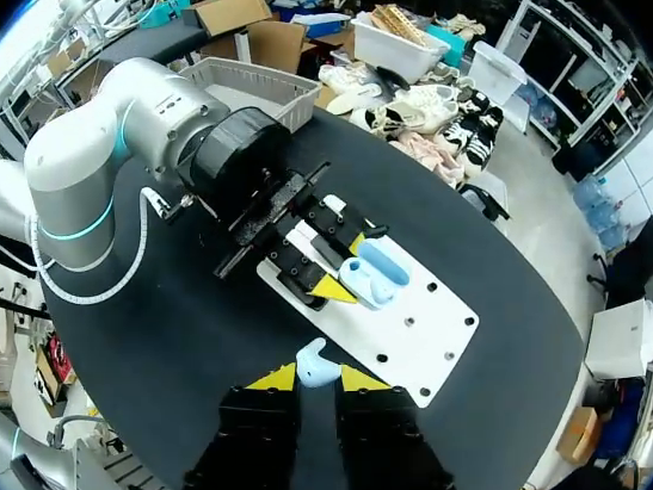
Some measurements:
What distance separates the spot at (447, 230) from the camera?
38.0 cm
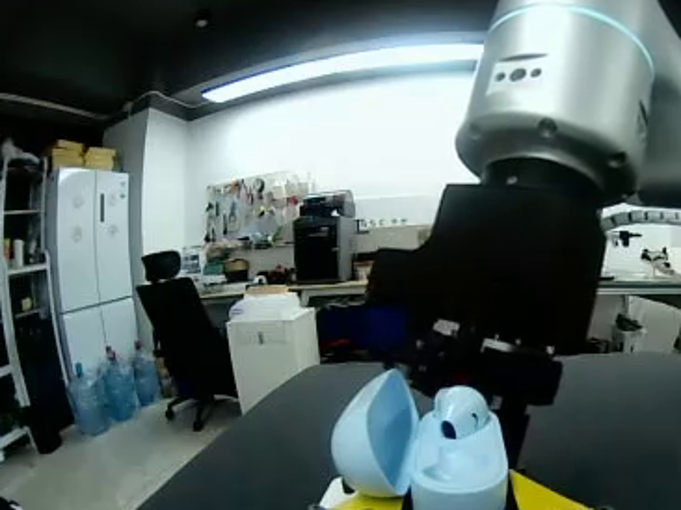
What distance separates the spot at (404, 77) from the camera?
317.8 cm
